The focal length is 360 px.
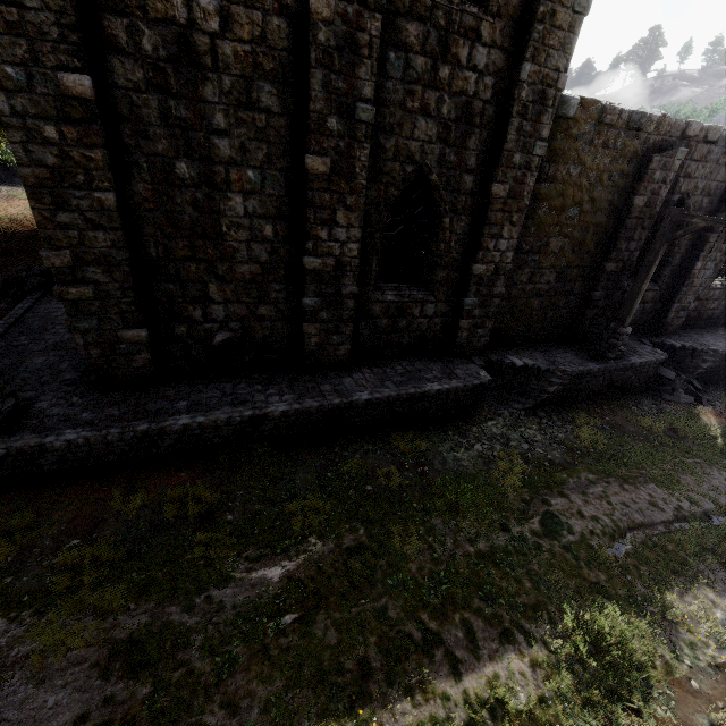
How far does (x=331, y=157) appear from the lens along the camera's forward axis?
732 centimetres

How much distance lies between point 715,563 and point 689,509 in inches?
65.0

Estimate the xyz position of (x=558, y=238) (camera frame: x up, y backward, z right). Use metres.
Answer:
(3.76, -10.98, 5.92)

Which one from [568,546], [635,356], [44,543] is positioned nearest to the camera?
[44,543]

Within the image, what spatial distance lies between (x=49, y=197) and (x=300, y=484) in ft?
22.5

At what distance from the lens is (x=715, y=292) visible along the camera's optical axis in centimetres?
1543

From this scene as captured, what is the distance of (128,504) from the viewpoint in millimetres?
6516

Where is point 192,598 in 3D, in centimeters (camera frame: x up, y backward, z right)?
(-348, -536, -252)

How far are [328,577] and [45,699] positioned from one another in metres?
3.58

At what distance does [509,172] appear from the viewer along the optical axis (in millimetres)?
8945

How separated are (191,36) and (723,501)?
1479 centimetres

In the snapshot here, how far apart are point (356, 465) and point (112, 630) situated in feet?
15.7

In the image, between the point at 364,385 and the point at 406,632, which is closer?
the point at 406,632

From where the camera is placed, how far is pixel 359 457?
8508 millimetres

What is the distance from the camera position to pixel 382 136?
7754 mm

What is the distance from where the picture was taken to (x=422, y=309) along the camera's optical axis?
10.4 metres

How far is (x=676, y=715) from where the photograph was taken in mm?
4941

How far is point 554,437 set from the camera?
1026 cm

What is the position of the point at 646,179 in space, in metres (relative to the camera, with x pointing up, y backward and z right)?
(5.37, -10.64, 8.30)

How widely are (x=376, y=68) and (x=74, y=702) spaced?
10526mm

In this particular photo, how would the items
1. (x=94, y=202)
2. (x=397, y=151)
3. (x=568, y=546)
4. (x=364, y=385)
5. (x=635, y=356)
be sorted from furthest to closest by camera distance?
(x=635, y=356)
(x=364, y=385)
(x=397, y=151)
(x=568, y=546)
(x=94, y=202)

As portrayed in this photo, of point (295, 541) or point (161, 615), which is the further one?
point (295, 541)

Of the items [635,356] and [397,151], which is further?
[635,356]
